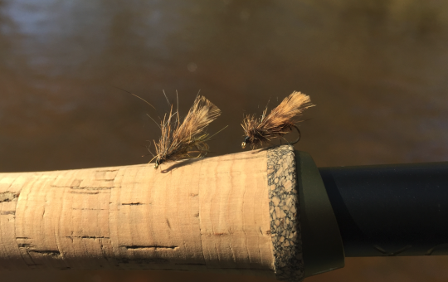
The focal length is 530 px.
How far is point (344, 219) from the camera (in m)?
0.062
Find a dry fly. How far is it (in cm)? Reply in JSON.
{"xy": [184, 131], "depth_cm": 7.6}
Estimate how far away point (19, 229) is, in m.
0.071
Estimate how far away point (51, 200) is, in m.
0.071
